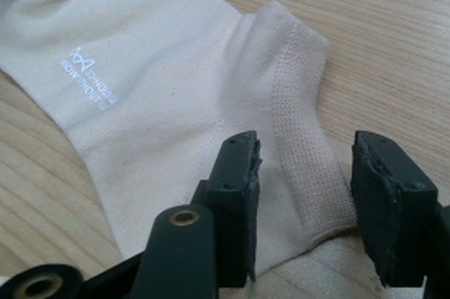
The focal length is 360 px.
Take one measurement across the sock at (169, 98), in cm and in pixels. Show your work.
Physical span ≈ 8.8 cm
Endpoints: (81, 158), (294, 16)
Span in the image = √((294 − 81)² + (158 − 16)²) = 256 px
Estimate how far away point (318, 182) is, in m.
0.106
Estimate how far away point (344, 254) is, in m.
0.103
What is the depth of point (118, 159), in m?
0.123
